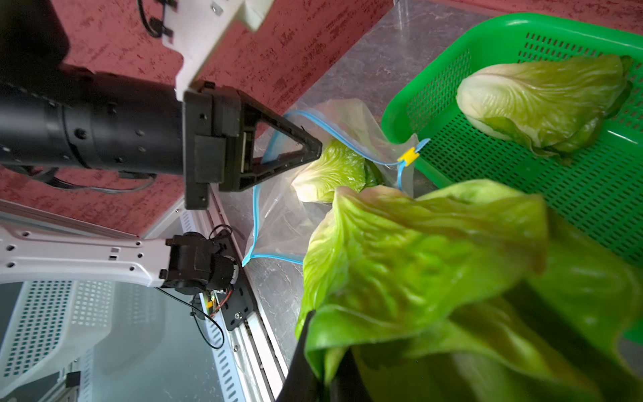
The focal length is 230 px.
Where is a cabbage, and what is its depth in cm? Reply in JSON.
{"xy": [543, 105], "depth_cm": 27.5}
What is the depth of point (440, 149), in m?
0.40
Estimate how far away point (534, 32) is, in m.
0.32
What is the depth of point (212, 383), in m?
0.41
